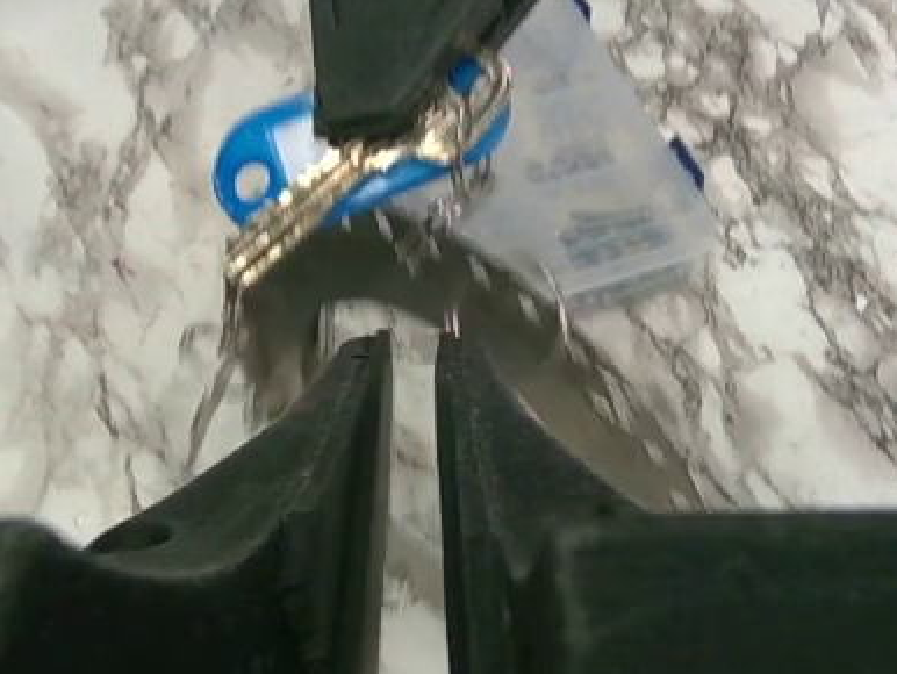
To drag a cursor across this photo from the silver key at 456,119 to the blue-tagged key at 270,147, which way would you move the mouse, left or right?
Left

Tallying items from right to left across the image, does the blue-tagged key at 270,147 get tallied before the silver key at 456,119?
No

